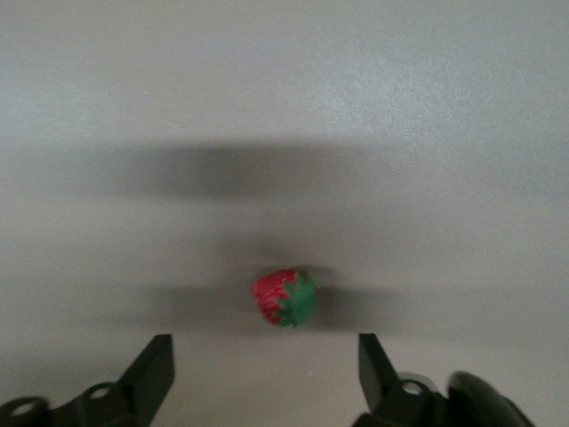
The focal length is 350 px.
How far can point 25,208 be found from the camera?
20.7 cm

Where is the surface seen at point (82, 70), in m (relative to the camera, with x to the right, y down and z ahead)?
(-0.112, -0.079, 0.186)

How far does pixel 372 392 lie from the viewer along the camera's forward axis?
12.3 cm

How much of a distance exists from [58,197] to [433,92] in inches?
8.67

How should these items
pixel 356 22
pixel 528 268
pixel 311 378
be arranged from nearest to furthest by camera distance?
pixel 356 22 < pixel 528 268 < pixel 311 378

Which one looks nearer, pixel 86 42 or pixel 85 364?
pixel 86 42

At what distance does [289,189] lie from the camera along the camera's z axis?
193 millimetres

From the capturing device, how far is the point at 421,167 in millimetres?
185

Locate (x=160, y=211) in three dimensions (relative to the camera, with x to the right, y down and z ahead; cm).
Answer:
(-7.4, -0.2, 20.1)

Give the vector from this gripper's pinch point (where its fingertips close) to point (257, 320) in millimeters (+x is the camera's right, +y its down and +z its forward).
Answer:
(-7, 6, 50)

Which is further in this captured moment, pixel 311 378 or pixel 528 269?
pixel 311 378

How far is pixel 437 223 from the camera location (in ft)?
0.627

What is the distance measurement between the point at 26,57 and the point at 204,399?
0.761ft

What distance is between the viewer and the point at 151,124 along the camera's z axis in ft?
0.623

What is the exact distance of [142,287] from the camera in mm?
214

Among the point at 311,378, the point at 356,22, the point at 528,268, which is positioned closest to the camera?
the point at 356,22

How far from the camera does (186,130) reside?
0.189 meters

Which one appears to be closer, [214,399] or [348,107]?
[348,107]

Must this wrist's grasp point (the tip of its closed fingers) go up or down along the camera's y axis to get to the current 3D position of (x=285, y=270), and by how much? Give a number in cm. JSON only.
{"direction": "up", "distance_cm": 2.7}

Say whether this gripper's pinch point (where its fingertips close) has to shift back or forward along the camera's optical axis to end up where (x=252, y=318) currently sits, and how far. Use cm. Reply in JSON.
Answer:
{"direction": "forward", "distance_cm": 5.0}

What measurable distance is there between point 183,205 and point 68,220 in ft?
0.241

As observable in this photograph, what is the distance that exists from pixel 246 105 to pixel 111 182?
3.60 inches

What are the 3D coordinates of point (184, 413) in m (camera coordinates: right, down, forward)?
(-0.070, 0.136, 0.234)

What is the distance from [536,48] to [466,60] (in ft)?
0.108

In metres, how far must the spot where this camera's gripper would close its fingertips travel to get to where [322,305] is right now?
0.055

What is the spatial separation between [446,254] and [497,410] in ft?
0.367

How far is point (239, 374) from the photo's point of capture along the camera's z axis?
22.3 cm
